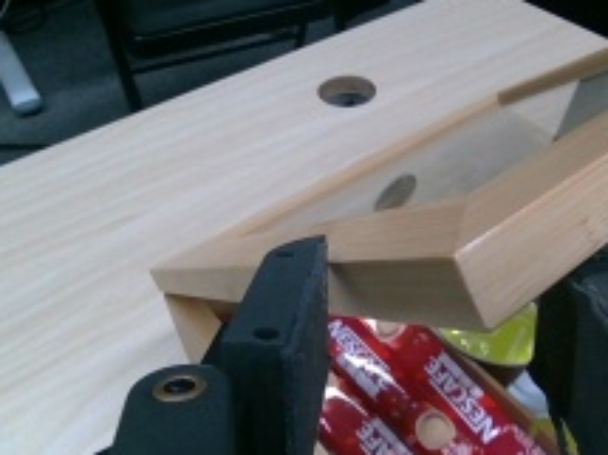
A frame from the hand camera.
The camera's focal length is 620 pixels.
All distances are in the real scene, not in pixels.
Euclidean the point at <535, 425>–the point at <91, 411>: 22.5 cm
the point at <405, 382> camera distance: 23.5 cm
line length the point at <586, 298> to the point at <60, 399>: 31.5 cm
the point at <586, 298>/the point at <60, 399> farther from lens: The point at <60, 399>
